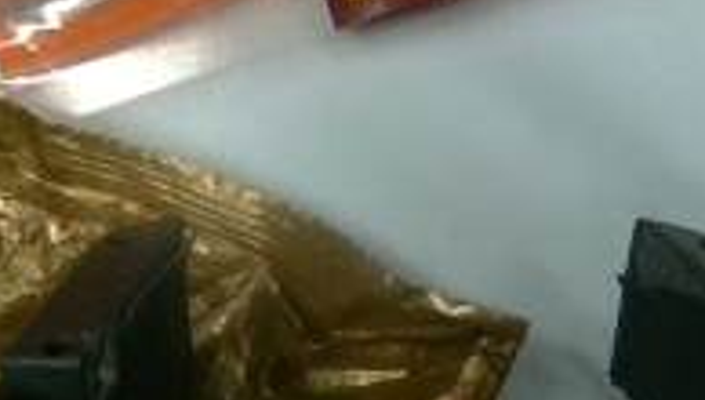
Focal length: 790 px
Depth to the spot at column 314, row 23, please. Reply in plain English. That's 139 millimeters.
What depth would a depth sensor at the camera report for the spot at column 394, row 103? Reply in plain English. Roughly 132 millimeters.
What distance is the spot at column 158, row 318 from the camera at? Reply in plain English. Roughly 78 millimeters from the viewpoint.
